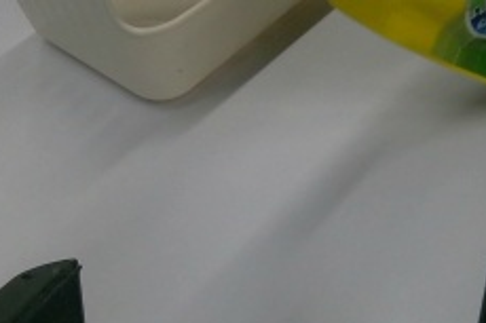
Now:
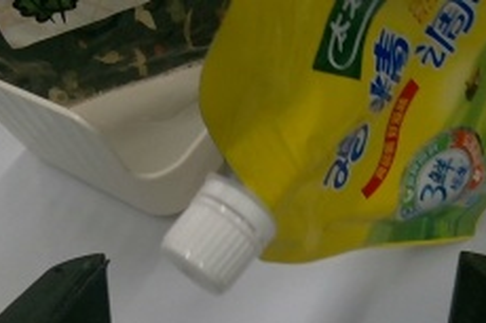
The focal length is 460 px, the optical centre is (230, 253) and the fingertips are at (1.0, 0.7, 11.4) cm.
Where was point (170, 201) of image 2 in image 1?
[167, 75]
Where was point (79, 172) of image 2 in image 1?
[77, 48]
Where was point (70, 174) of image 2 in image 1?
[72, 55]
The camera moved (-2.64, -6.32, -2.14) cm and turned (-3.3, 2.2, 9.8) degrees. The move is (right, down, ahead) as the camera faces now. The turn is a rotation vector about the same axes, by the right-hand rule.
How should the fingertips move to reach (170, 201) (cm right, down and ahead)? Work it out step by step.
Match in image 1: (167, 75)
Lens distortion: small
With the camera's turn undone = (167, 75) rotated by (3.3, -2.2, -9.8) degrees = (115, 58)
Shift in y = 58 - 201 = -143 px
Pixels from centre = 58 - 253 = -195 px
Depth = (focal length * move down - pixels from centre * move ahead) / shift = (460 * (-6.32) - (-195) * (-2.14)) / (-143) = (-2907.2 - 417.3) / (-143) = -3324.5 / (-143) = 23.2 cm
Right of the camera = (x - centre x) * depth / focal length = (170 - 230) * 23.2 / 460 = -3.0 cm
Down from the camera = (y - centre y) * depth / focal length = (201 - 253) * 23.2 / 460 = -2.6 cm
From the fingertips = (right, down, depth) - fingertips = (-3.0, -2.6, 23.2) - (1.0, 0.7, 11.4) = (-4.0, -3.3, 11.8) cm
Between the fingers? no
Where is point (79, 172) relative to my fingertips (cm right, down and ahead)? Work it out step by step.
Match in image 1: (77, 48)
Lens distortion: small
With the camera's turn undone = (77, 48) rotated by (3.3, -2.2, -9.8) degrees = (16, 44)
Shift in y = 44 - 172 = -128 px
Pixels from centre = 44 - 253 = -209 px
Depth = (focal length * move down - pixels from centre * move ahead) / shift = (460 * (-6.32) - (-209) * (-2.14)) / (-128) = (-2907.2 - 447.26) / (-128) = -3354.46 / (-128) = 26.2 cm
Right of the camera = (x - centre x) * depth / focal length = (79 - 230) * 26.2 / 460 = -8.6 cm
Down from the camera = (y - centre y) * depth / focal length = (172 - 253) * 26.2 / 460 = -4.6 cm
From the fingertips = (right, down, depth) - fingertips = (-8.6, -4.6, 26.2) - (1.0, 0.7, 11.4) = (-9.6, -5.3, 14.8) cm
Between the fingers? no
